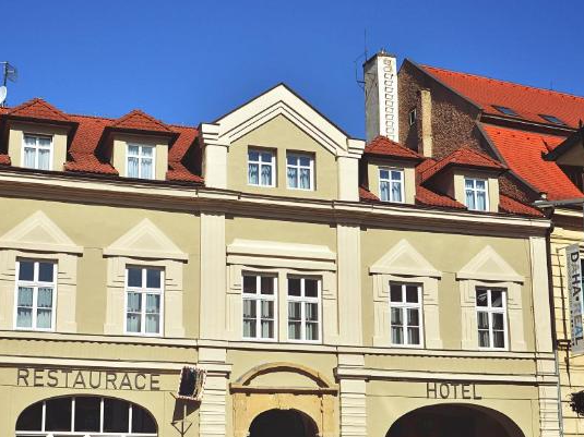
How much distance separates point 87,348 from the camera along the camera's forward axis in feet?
91.5

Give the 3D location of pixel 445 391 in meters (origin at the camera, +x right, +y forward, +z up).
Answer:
(4.55, 31.21, -5.13)

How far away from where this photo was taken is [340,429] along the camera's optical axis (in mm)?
29863

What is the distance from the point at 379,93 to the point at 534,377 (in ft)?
46.6

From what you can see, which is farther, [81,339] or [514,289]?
[514,289]

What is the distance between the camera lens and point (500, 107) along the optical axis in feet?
133

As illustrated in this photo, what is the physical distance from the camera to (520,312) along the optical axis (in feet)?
108

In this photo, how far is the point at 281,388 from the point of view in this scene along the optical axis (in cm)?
2952

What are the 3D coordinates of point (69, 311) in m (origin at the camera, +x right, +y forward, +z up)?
(-5.93, 28.06, -2.47)

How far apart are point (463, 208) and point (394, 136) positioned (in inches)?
363

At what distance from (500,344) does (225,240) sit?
30.3ft

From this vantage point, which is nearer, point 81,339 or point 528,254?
point 81,339

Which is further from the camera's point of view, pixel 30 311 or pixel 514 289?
pixel 514 289

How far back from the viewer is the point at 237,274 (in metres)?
29.9

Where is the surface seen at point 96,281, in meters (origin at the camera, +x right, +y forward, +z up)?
(-5.29, 28.58, -1.71)

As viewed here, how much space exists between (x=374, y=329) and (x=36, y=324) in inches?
382

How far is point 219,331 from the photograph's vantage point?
96.0 ft

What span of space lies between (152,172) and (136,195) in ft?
3.42

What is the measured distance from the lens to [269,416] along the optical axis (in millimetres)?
32054

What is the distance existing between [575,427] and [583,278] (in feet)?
15.9

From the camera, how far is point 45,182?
93.6 feet
